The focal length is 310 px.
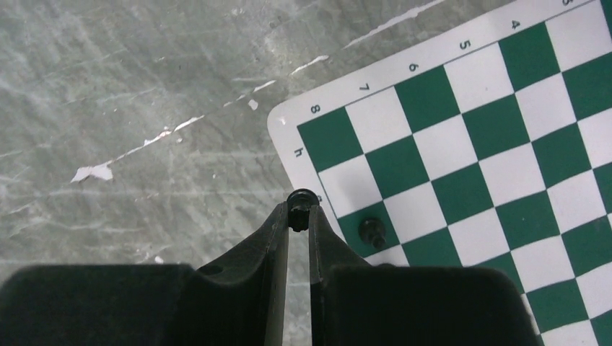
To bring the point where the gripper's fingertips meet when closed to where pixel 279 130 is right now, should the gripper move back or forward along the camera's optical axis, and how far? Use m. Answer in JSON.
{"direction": "forward", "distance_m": 0.077}

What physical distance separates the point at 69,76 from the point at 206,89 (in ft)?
0.334

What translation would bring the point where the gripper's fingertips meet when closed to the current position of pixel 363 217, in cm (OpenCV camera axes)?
(4.4, 1.6, 8.5)

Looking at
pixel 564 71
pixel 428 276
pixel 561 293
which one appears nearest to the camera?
pixel 428 276

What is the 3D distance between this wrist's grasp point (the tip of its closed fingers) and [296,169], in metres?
0.084

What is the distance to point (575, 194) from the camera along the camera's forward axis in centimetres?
22.8

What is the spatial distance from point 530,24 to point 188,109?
0.247 metres

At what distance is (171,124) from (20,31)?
0.125 m

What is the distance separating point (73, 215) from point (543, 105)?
35.9cm

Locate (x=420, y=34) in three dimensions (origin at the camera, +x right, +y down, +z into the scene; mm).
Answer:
(76, -95, 216)

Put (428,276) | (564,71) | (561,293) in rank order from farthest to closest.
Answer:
(561,293), (564,71), (428,276)

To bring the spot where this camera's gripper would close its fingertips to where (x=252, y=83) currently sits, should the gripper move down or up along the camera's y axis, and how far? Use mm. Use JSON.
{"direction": "up", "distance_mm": 81}

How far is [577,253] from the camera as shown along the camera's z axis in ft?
0.766

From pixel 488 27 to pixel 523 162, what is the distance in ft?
0.323

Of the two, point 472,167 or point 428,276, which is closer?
point 428,276

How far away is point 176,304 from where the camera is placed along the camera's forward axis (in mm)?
31

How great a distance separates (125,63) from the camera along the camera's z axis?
224mm

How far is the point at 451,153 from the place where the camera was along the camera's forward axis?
0.742 ft

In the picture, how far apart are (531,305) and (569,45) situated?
19.3 centimetres

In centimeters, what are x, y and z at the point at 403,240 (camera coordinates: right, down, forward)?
(6.9, 5.2, 23.6)

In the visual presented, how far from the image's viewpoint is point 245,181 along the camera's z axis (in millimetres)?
234

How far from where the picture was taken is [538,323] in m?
0.242

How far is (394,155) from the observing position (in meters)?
0.227

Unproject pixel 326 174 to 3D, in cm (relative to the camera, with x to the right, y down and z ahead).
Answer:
(1.1, 0.2, 23.1)

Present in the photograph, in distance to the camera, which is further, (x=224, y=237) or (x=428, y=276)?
(x=224, y=237)

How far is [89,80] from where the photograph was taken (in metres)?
0.226
